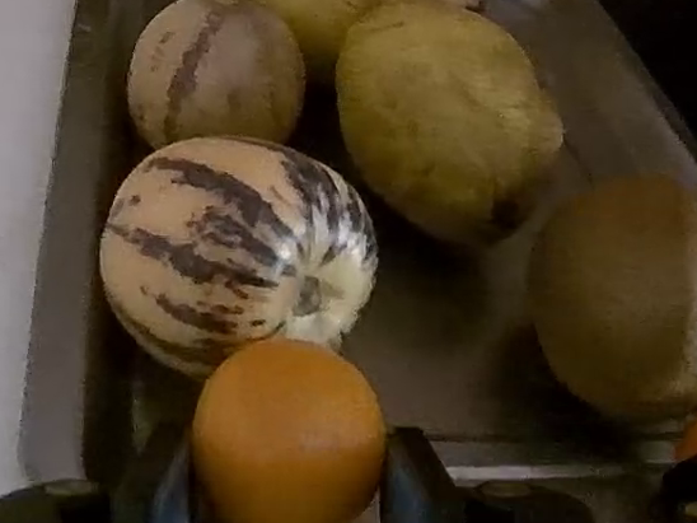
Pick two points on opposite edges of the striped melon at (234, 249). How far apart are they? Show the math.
Physical span ≈ 5.2 cm
Opposite edges: (101, 279), (369, 219)
Span in pixels = sqrt((369 - 101)^2 + (279 - 219)^2) = 275 px
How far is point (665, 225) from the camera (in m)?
0.20
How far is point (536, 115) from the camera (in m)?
0.23
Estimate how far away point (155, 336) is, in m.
0.17
